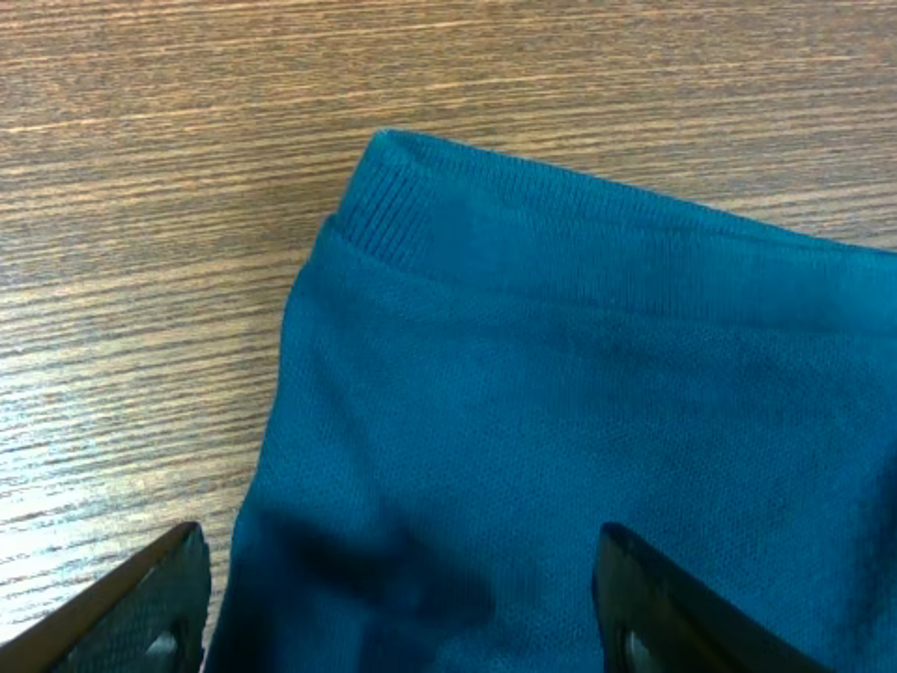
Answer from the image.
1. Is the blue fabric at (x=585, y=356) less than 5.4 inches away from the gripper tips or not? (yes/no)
Yes.
